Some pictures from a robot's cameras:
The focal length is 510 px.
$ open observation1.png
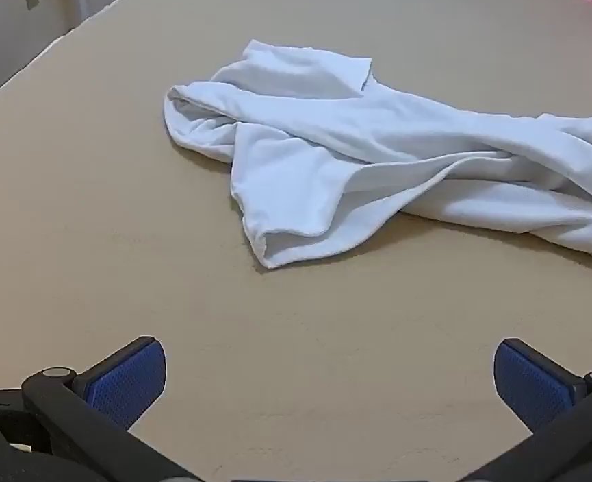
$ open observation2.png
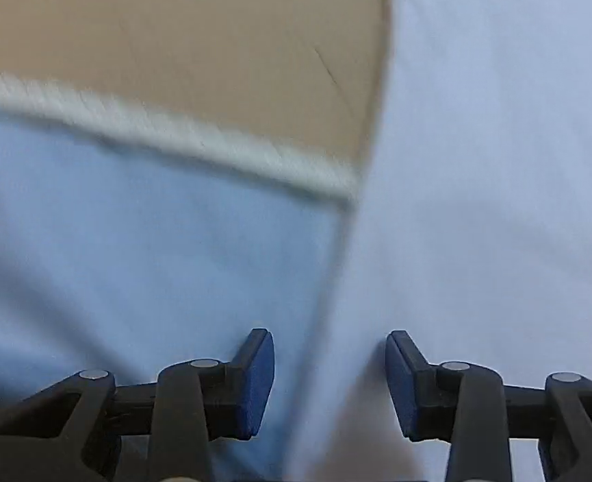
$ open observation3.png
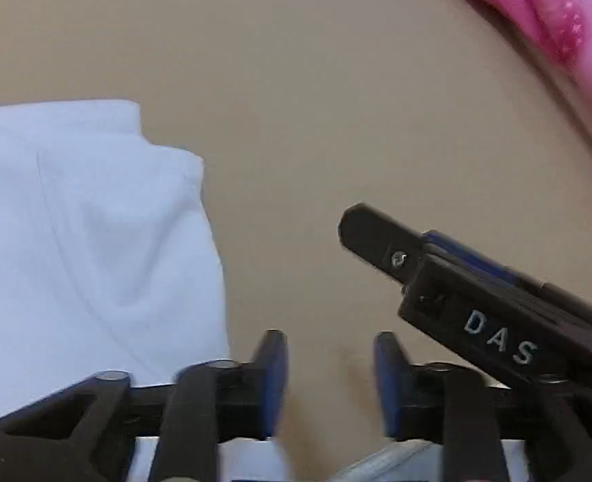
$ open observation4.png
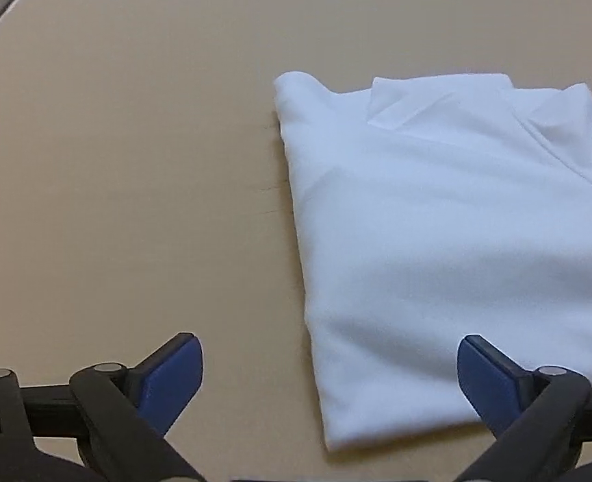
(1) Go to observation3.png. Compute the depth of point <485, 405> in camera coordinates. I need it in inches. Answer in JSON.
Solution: {"answer_in": 3.5}
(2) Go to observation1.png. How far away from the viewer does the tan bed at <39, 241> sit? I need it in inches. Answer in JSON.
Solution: {"answer_in": 15.8}
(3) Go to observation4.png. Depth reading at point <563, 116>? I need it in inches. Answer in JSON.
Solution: {"answer_in": 12.8}
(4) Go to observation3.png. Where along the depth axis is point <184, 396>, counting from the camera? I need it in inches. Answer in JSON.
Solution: {"answer_in": 3.7}
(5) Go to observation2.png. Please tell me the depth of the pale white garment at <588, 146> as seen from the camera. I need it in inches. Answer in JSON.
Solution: {"answer_in": 7.9}
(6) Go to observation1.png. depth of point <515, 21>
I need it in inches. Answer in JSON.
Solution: {"answer_in": 35.3}
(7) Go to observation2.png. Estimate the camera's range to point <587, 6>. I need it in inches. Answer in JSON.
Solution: {"answer_in": 8.9}
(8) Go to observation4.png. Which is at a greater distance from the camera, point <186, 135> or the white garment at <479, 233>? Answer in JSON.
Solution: {"answer": "point <186, 135>"}
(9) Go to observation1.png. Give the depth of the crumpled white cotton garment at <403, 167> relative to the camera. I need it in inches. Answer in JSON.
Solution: {"answer_in": 16.4}
